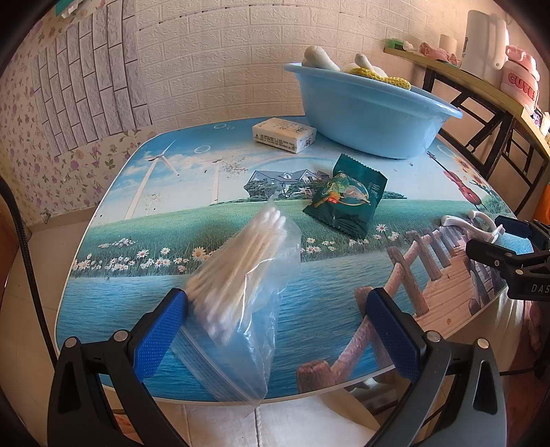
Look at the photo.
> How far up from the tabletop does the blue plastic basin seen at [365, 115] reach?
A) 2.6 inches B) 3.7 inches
B)
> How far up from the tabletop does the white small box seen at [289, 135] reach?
0.9 inches
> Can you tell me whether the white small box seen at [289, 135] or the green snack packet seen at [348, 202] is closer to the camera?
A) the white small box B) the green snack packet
B)
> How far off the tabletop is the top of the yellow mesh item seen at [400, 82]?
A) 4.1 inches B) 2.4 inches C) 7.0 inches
A)
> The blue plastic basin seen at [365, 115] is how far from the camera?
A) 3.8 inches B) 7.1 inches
B)
